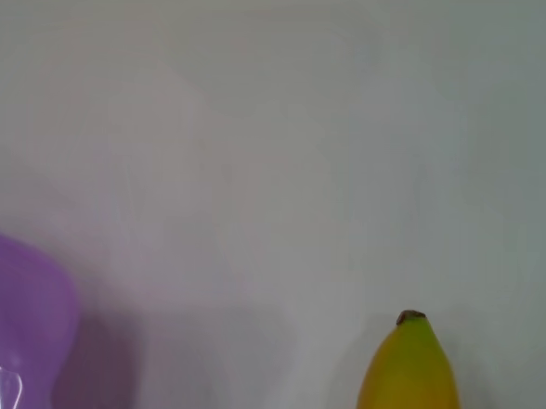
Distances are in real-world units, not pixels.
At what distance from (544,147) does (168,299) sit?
18.1 cm

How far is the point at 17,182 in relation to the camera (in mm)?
293

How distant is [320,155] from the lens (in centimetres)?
27.1

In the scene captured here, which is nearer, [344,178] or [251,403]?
[251,403]

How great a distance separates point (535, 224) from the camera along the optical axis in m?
0.239

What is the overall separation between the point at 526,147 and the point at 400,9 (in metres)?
0.102

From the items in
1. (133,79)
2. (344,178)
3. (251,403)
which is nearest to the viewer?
(251,403)

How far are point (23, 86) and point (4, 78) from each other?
0.62 inches

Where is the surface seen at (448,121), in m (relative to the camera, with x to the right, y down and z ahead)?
(0.083, -0.039, 0.268)

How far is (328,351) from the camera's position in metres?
0.230

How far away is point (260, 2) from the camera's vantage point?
12.57 inches

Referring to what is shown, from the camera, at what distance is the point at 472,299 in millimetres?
230

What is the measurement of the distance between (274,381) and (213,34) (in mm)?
191

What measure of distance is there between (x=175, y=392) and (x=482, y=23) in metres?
0.231

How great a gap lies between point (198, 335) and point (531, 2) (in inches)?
9.20

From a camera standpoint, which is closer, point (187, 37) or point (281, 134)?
point (281, 134)

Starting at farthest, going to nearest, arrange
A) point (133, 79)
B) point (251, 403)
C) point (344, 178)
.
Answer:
point (133, 79), point (344, 178), point (251, 403)

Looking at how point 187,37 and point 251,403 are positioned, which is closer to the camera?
point 251,403

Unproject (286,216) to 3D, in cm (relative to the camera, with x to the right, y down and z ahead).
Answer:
(0.6, 0.6, 25.9)

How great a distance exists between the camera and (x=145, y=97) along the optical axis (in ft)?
0.995

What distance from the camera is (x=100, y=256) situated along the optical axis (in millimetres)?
266

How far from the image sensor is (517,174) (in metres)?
0.250

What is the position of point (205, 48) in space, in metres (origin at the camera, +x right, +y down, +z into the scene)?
(-0.037, -0.086, 0.311)
